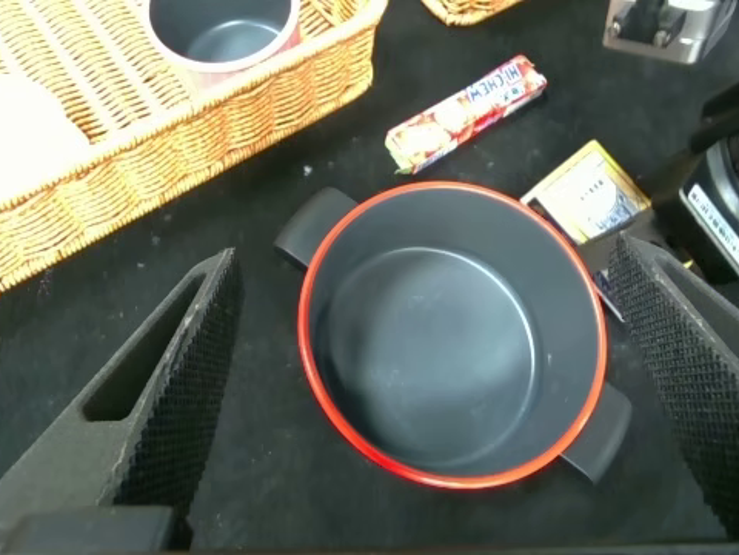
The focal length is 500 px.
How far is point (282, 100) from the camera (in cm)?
29.9
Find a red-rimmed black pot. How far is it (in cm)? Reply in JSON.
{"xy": [451, 318], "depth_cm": 29.8}
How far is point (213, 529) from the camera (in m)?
0.247
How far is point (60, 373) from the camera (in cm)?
26.4
